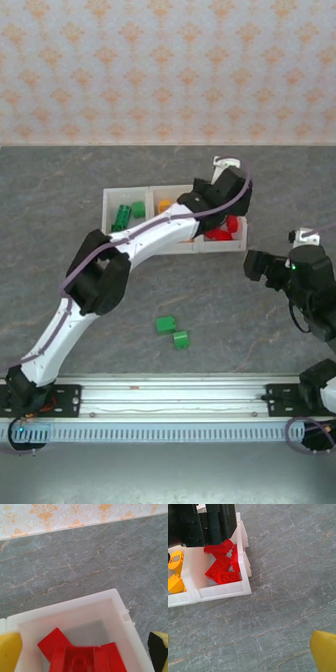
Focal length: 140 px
Tell me whether the containers at (223, 590) sits left of the fingers. -> Yes.
Please tell me the depth of the containers at (223, 590) as seen from the camera. (Unit: millimeters) Digits only. -> 281
